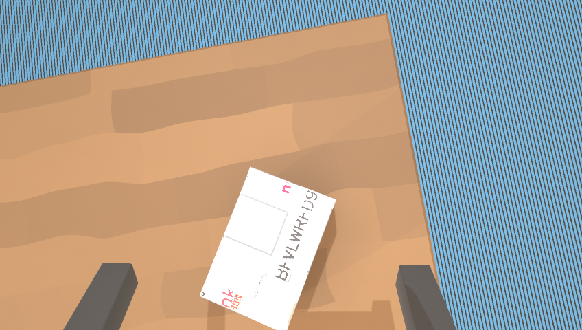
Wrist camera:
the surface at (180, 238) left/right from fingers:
Left by 6.6 centimetres.
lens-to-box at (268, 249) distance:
18.2 centimetres.
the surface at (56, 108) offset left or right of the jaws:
Left by 15.9 centimetres.
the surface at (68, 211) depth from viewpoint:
27.3 centimetres.
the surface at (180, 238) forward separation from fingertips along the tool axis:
10.6 centimetres.
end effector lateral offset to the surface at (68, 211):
Left by 14.5 centimetres.
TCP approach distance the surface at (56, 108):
16.8 centimetres.
